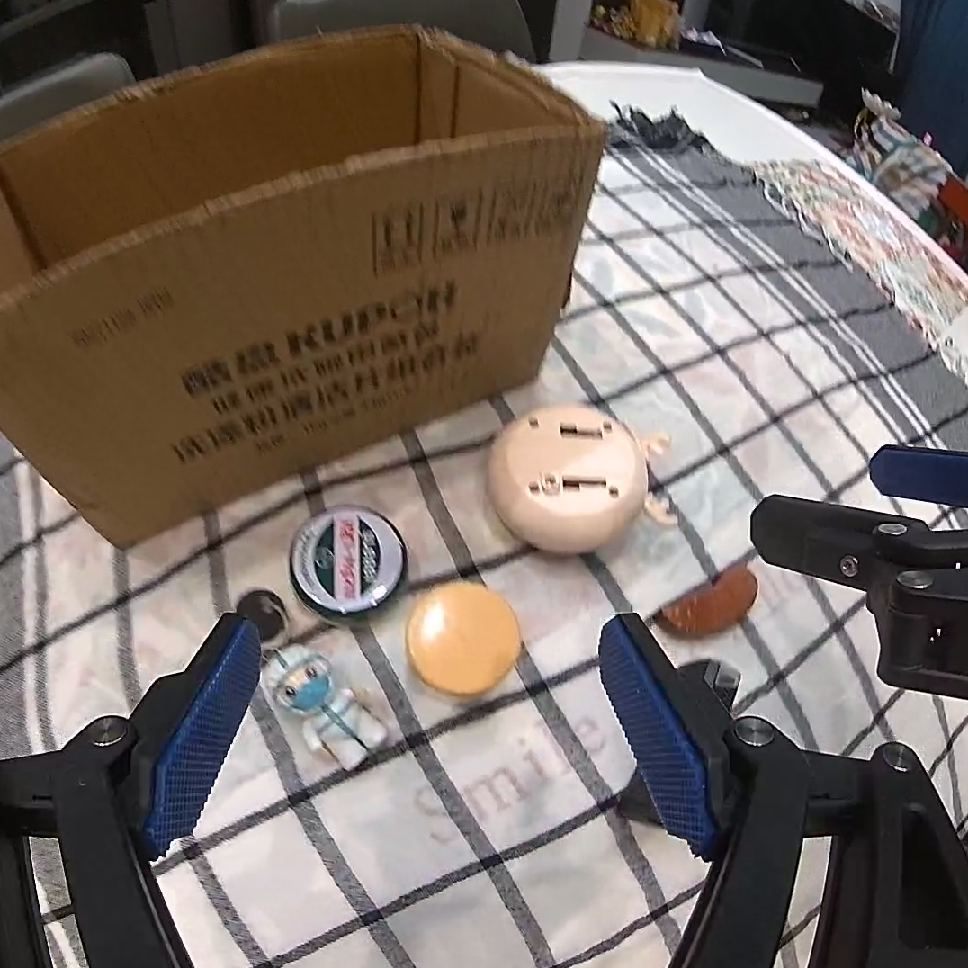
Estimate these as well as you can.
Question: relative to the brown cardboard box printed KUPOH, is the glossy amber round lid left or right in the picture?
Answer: right

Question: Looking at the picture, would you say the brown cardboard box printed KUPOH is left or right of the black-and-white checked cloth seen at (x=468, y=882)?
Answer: left

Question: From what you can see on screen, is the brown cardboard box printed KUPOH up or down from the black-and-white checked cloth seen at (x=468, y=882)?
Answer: up

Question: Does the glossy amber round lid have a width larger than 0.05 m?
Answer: no

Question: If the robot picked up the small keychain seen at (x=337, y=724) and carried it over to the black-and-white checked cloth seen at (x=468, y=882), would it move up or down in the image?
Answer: down

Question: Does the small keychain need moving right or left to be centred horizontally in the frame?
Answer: right

